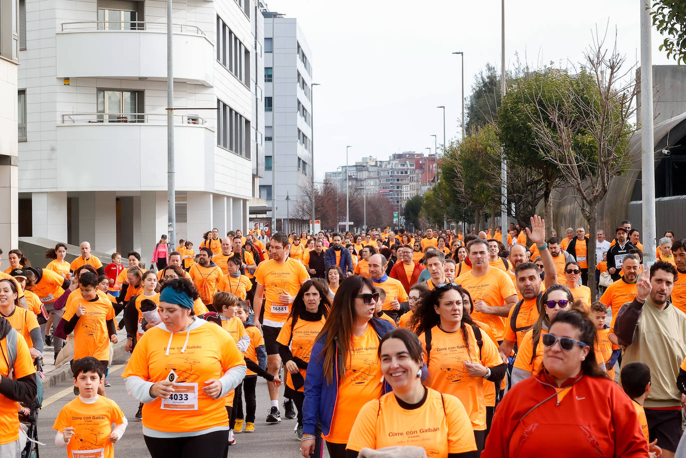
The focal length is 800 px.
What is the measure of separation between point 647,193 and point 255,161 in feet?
154

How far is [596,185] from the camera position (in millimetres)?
13812

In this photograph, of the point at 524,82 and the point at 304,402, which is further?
the point at 524,82

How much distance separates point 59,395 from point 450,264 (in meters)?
5.66

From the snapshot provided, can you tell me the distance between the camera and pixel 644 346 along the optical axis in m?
6.19

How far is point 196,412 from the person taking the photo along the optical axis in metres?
4.90

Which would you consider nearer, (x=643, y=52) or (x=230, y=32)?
(x=643, y=52)

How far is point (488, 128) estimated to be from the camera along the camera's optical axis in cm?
3441

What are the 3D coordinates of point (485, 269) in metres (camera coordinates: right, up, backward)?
(1.41, -0.41, -7.92)

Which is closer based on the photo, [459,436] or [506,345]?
[459,436]

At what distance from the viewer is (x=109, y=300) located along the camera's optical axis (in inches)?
380

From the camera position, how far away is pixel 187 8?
32.9 meters

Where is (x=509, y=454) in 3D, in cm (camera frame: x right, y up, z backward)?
(72, -97, -343)

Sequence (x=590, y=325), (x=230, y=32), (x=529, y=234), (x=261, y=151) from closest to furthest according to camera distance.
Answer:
(x=590, y=325)
(x=529, y=234)
(x=230, y=32)
(x=261, y=151)

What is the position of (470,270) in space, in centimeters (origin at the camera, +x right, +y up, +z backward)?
(134, -44, -834)

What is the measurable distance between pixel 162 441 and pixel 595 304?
426 centimetres

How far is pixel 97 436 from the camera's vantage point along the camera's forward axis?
607 cm

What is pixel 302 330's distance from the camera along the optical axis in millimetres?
6977

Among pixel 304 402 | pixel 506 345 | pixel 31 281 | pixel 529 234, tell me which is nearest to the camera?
pixel 304 402

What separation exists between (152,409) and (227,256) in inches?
398

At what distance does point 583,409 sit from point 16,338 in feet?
12.6

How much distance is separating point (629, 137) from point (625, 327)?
12.9 metres

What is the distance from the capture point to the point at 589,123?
19.4m
